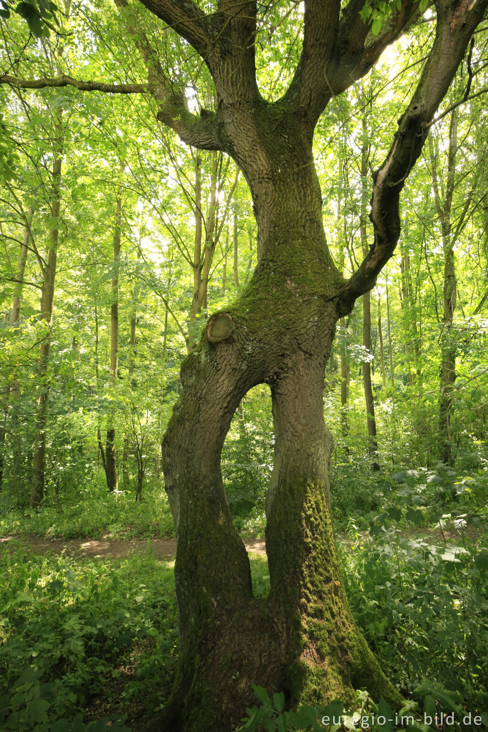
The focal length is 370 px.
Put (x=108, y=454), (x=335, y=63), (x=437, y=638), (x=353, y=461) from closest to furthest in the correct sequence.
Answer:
(x=437, y=638) → (x=335, y=63) → (x=353, y=461) → (x=108, y=454)

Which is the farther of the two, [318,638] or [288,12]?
[288,12]

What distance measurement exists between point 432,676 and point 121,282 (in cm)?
1035

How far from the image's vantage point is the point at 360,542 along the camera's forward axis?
16.3 feet

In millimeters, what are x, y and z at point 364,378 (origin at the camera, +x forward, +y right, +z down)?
(10297, 3327, 348)

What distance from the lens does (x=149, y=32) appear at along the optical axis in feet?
14.4

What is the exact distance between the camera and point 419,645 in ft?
8.32

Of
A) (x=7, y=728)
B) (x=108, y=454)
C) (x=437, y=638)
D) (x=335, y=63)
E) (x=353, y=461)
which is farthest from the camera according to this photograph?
(x=108, y=454)

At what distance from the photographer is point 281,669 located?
2.10m

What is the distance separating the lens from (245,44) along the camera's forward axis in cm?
327

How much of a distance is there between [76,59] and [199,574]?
9.98m

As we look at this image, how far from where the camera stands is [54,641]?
9.02 ft

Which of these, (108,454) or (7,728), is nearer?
(7,728)

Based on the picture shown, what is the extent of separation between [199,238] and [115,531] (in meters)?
6.59

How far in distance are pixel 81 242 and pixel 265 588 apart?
10.7 metres

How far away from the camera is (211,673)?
2139 mm

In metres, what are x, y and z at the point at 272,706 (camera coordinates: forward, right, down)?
(2.02, 0.16, 1.84)

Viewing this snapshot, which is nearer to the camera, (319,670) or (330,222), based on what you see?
(319,670)

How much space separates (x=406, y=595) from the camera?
2826mm

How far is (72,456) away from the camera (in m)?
10.3

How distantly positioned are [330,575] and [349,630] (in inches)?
12.1

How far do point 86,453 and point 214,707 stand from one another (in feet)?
32.6

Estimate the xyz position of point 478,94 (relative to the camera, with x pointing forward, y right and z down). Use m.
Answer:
(2.37, 1.49, -1.73)
